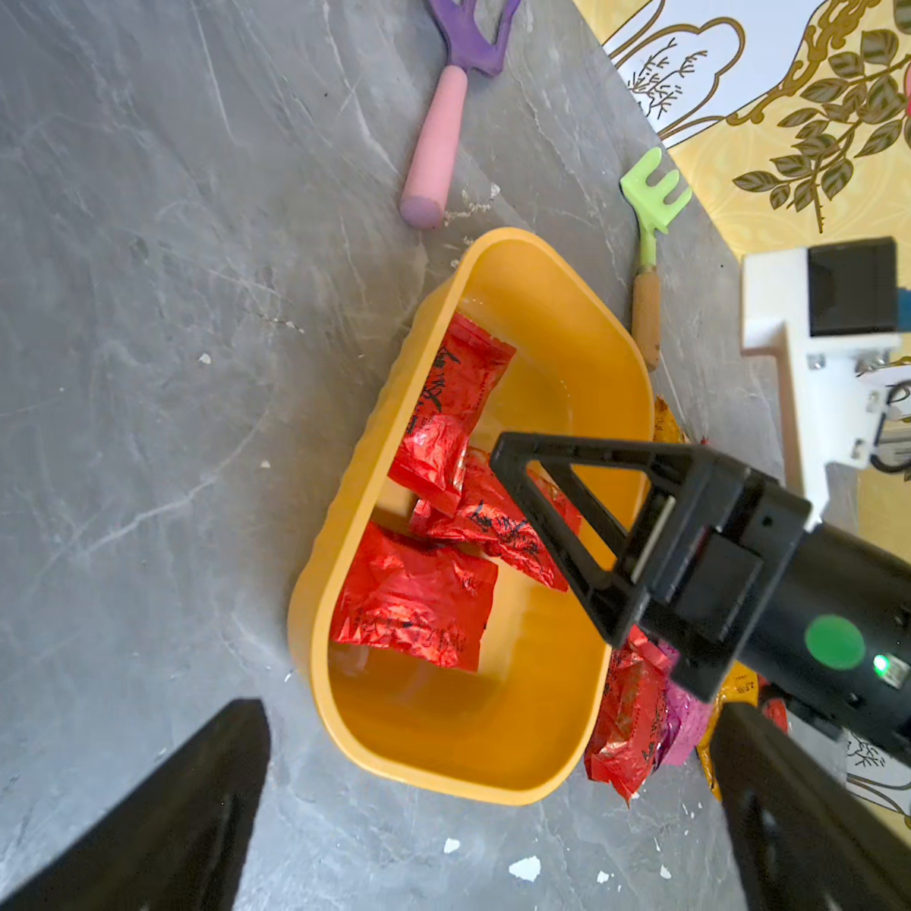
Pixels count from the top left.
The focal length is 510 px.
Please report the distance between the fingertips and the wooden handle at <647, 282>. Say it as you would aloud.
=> Forty centimetres.
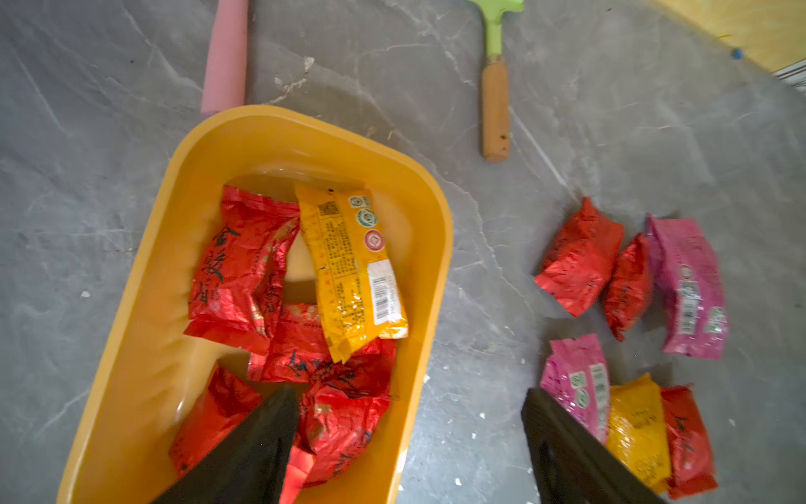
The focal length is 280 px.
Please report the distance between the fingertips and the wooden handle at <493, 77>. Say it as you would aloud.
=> Twenty-six centimetres.
